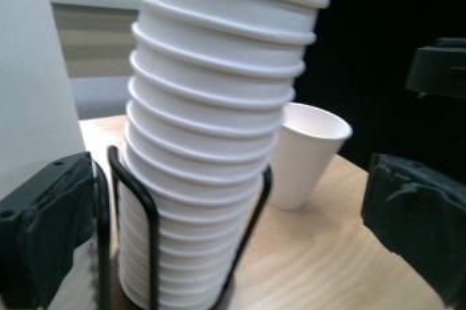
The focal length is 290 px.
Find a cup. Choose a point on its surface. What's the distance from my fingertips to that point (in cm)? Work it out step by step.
Where the fingertips would meet: at (224, 179), depth ≈ 11.4 cm
Cup: at (312, 147), depth ≈ 29.3 cm
Ahead = object depth − fingertip depth = 29.3 − 11.4 = 17.9 cm
Right of the fingertips ≈ 10.5 cm
Down from the fingertips ≈ -2.1 cm
Distance = √(ahead² + right² + down²) = √(17.9² + 10.5² + (-2.1)²) = 20.9 cm
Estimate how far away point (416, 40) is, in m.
0.868
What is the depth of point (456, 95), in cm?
15.4
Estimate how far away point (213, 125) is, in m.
0.128
